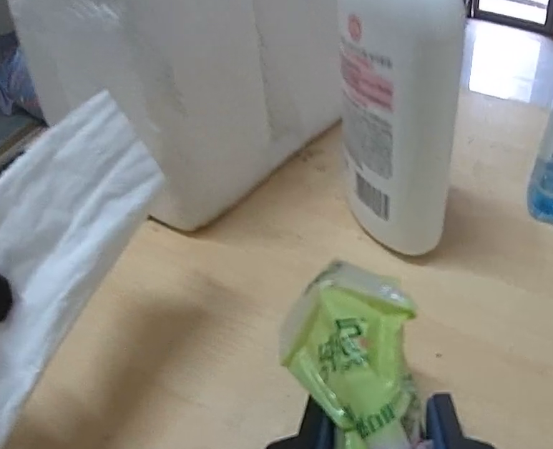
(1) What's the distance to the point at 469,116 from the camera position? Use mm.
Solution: 324
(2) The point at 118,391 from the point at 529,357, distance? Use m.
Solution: 0.187
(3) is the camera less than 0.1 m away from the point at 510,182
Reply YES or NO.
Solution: NO
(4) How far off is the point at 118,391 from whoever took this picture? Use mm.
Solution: 185
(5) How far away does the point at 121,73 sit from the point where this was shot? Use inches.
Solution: 7.7
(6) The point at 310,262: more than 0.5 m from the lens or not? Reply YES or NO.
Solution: NO
